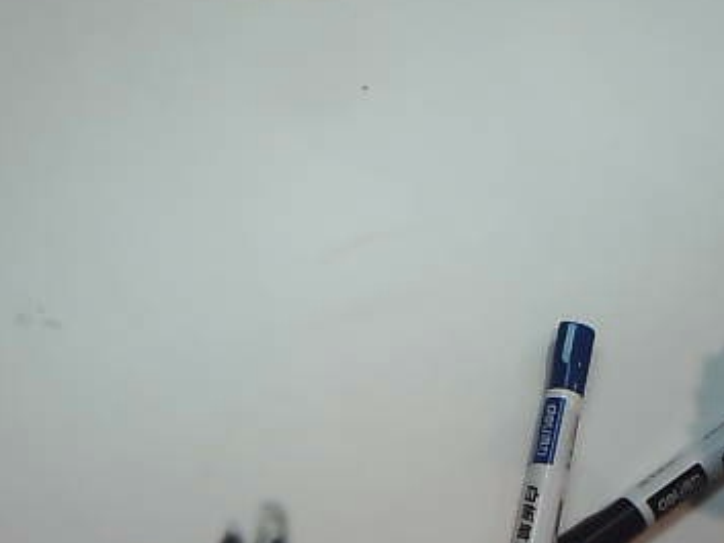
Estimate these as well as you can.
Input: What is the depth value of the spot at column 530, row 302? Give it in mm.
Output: 422 millimeters
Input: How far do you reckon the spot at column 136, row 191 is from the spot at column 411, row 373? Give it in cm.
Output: 15.5 centimeters
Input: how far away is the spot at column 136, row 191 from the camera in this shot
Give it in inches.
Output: 17.2 inches
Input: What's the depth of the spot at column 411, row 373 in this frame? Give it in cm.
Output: 40.5 centimeters
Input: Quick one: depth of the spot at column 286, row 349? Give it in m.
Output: 0.407 meters
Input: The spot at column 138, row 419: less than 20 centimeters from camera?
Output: No
